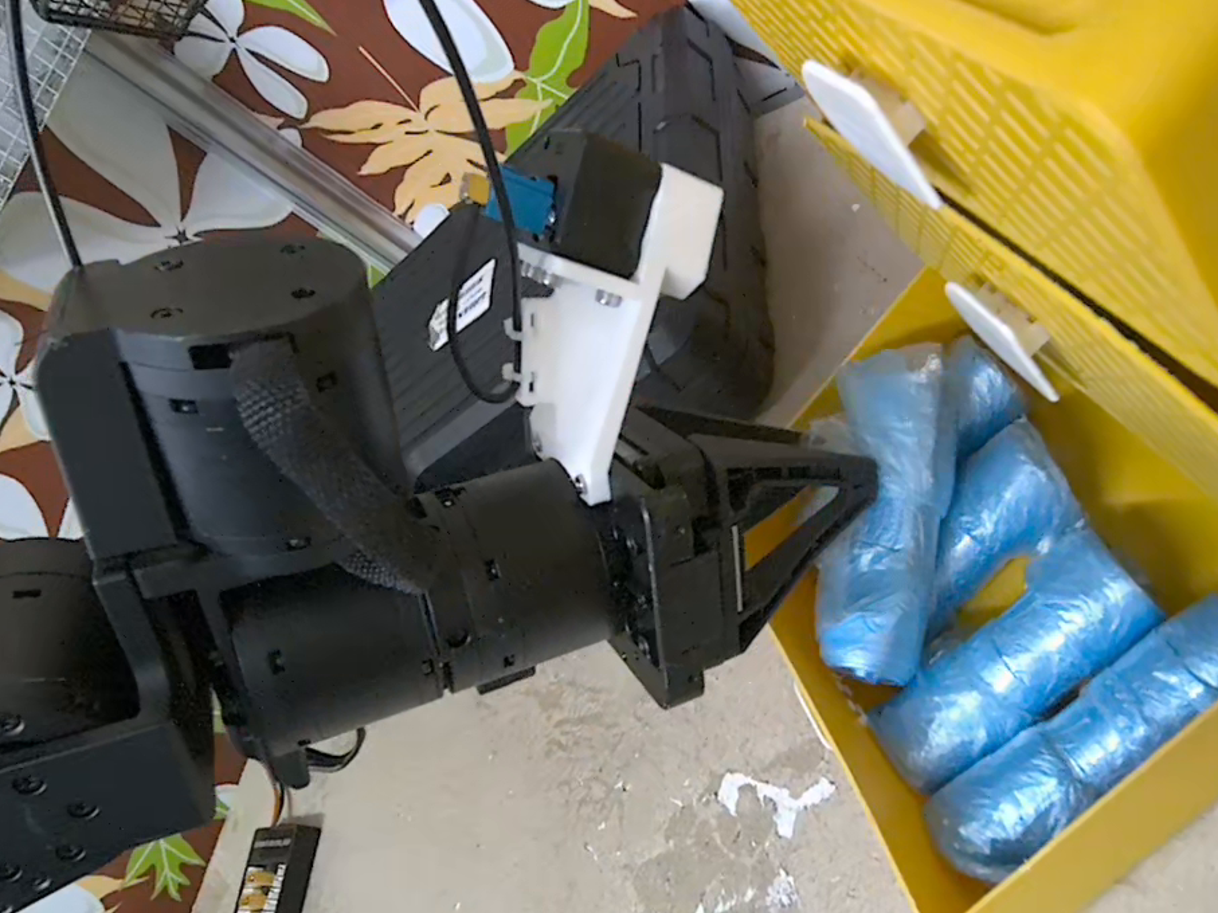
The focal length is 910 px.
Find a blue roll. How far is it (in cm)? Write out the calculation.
Position in the image: (983, 690)
Opposite edges: (889, 753), (1123, 569)
Span in pixels = √((1123 − 889)² + (753 − 569)²) = 298 px
Real span ≈ 9.4 cm
Distance from the camera = focal length × real span / span in pixels = 910 × 9.4 / 298 = 28.7 cm
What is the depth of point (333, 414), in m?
0.207
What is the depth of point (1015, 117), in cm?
13.4
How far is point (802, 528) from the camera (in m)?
0.300
